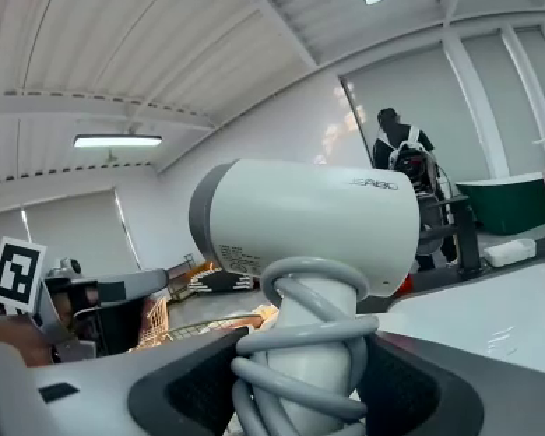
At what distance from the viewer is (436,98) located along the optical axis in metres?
2.083

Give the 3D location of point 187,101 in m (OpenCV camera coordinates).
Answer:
(-1.263, -1.695, 2.850)

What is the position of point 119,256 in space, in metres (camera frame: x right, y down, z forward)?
(-3.045, 0.715, 3.769)

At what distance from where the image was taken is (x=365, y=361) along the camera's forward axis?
6.9 cm

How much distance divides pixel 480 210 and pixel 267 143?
305.7cm

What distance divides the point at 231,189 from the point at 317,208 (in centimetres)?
4.3

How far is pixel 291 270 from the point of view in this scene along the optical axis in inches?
3.47

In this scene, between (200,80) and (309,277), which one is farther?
(200,80)

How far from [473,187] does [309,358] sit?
2.700 m

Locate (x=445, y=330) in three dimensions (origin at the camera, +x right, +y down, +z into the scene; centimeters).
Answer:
(30.1, 20.0, 26.9)

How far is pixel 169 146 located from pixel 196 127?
44.57 inches

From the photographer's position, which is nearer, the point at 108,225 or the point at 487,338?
the point at 487,338

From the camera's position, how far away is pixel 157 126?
10.362ft

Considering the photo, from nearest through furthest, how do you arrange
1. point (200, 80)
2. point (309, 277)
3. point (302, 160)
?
point (309, 277) → point (200, 80) → point (302, 160)

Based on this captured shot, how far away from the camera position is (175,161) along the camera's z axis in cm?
434.9

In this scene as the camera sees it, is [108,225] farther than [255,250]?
Yes

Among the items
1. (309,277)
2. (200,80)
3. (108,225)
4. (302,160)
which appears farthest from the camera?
(108,225)

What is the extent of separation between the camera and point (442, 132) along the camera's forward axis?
2.132 metres

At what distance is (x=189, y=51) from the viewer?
1.898m

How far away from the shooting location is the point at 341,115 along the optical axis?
2703 mm

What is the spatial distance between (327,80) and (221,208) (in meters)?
3.361

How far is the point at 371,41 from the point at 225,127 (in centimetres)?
264.2

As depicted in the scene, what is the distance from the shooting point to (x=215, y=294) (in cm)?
351.0
